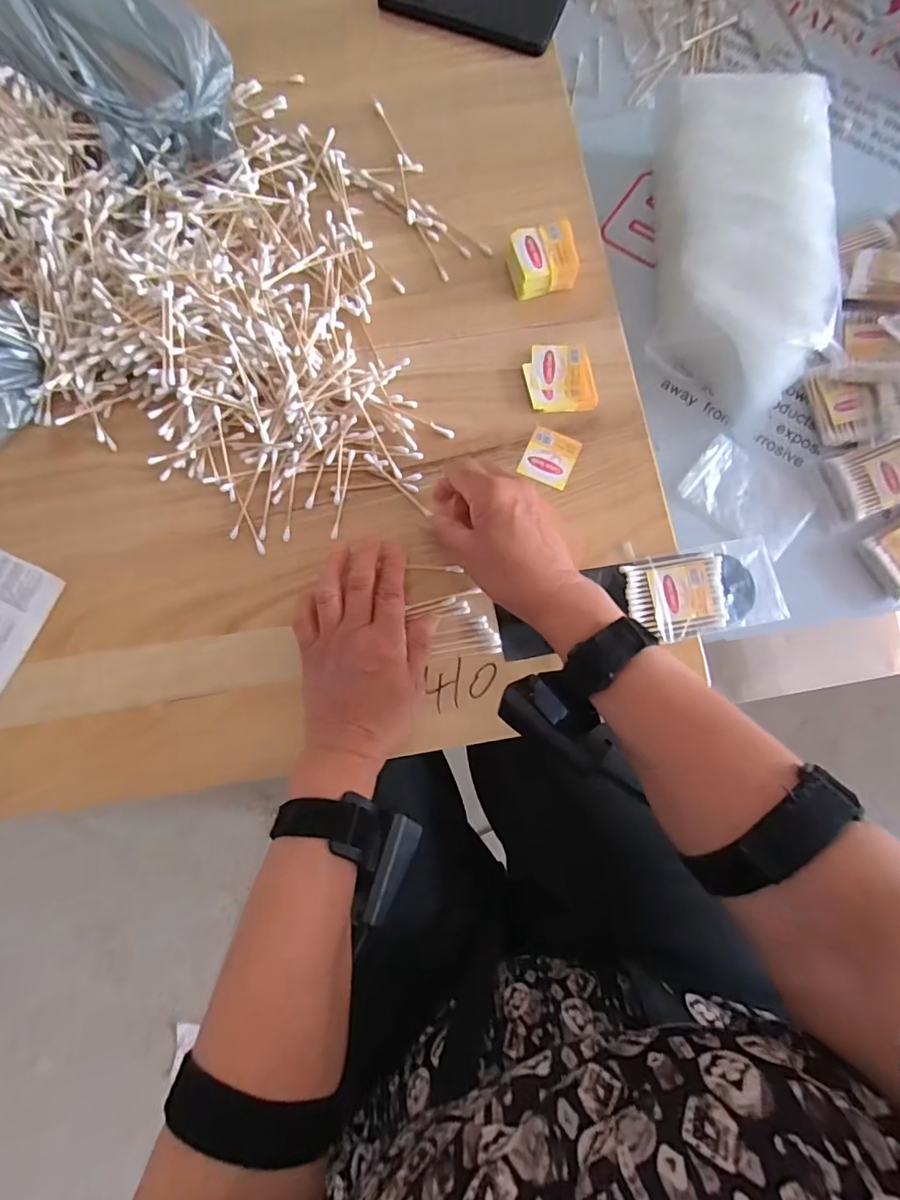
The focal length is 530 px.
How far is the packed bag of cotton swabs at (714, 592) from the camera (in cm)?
39.7
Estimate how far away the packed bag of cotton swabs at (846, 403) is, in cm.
45.4
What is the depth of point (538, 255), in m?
0.41
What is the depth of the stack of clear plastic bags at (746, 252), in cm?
45.9
